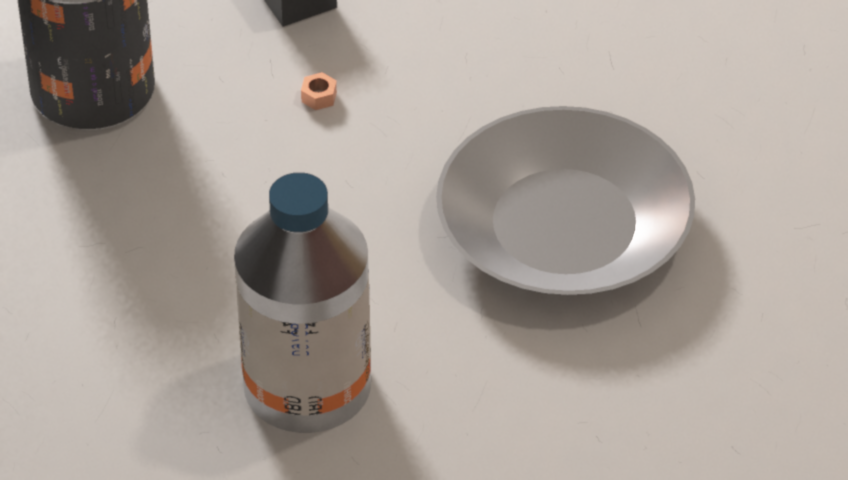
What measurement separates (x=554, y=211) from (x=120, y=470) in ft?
0.98

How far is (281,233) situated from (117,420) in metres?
0.16

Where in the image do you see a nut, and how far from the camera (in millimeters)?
[317,85], 1832 millimeters

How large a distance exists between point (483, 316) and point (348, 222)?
0.14 m

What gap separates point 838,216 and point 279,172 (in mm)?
322

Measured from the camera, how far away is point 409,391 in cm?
167.8

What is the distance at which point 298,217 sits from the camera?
1.56 meters

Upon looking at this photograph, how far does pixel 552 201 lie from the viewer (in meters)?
1.77

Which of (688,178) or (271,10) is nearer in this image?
(688,178)

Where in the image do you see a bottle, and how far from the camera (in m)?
(303,310), 1.585 m

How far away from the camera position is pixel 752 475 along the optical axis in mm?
1638

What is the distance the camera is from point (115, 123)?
5.932 feet

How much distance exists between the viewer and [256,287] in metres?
1.59

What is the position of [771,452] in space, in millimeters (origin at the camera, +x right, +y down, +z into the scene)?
(185, 113, 1649)

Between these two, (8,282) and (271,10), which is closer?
(8,282)

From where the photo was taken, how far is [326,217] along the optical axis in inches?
62.10

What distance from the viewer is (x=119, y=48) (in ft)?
5.80

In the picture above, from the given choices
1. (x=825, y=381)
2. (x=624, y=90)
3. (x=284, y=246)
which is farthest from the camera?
(x=624, y=90)

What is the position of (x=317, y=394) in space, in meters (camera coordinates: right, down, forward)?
(-0.056, 0.082, 1.636)
